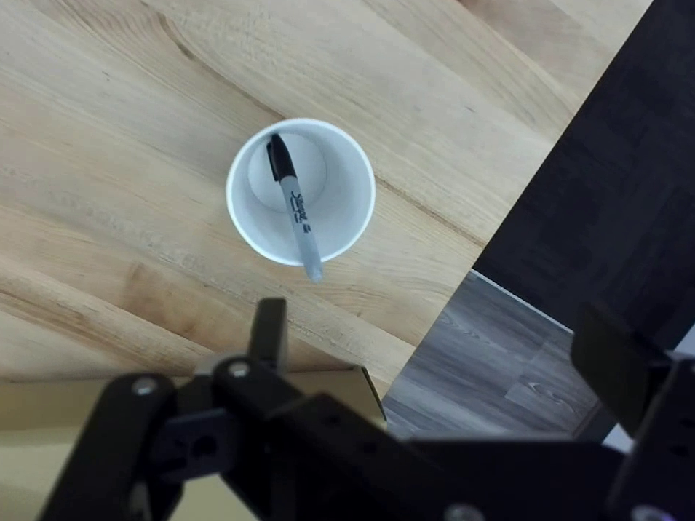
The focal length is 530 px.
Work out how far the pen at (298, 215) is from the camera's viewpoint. Roughly 33.6cm
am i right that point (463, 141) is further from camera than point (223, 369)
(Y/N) Y
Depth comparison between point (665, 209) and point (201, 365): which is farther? Point (665, 209)
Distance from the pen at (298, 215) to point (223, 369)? Roughly 23.0cm
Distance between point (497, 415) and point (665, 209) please Roughly 76.5cm
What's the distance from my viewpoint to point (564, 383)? Roughly 164.2cm
